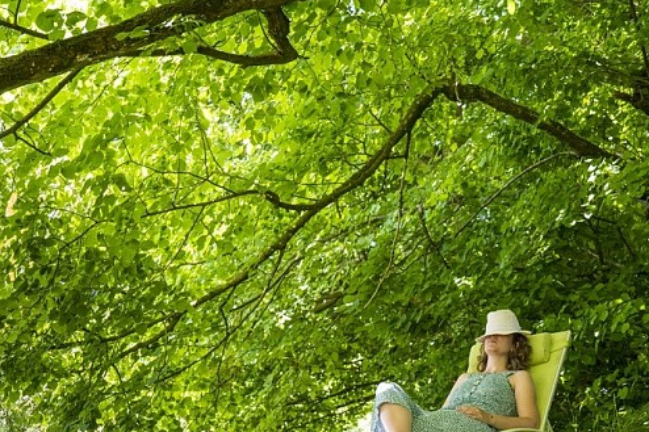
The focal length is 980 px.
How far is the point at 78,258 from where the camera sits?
15.1ft

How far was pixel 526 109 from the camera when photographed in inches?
249

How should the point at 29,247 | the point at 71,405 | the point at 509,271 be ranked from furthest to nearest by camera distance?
the point at 509,271
the point at 71,405
the point at 29,247

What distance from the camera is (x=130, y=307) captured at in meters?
5.03

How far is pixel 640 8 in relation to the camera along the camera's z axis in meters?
5.96

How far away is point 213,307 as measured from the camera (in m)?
6.12

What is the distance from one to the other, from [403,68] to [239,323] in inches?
72.5

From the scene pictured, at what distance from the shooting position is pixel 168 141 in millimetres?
5589

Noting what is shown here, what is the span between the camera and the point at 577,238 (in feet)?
22.6

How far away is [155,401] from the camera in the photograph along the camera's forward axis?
5.92 metres

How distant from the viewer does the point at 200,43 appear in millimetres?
4316

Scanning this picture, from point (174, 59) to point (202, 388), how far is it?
2202 millimetres

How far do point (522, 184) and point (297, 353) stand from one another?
198 cm

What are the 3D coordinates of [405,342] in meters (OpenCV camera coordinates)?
(0.56, 0.88, 6.77)

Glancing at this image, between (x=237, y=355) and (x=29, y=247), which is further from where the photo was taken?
(x=237, y=355)

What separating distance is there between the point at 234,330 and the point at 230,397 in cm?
82

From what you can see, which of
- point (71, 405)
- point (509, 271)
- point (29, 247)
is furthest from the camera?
point (509, 271)

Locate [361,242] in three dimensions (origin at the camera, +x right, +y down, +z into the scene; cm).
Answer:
(24, 17, 620)

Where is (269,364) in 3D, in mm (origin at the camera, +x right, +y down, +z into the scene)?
(-385, 1048, 6854)

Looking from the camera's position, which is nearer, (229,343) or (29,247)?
(29,247)

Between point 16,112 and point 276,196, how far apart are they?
1551 mm

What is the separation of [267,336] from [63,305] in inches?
84.8

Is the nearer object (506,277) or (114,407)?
(114,407)
